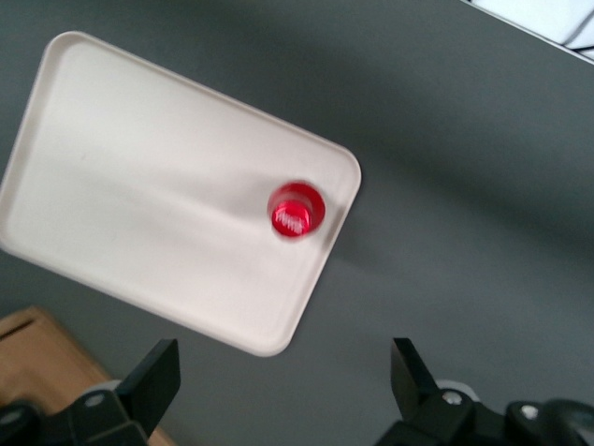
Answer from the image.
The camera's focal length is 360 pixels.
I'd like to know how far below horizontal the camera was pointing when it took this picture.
Approx. 82 deg
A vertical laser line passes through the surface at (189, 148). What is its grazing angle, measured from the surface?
Approx. 90 deg
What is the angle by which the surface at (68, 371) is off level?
Approx. 88 deg
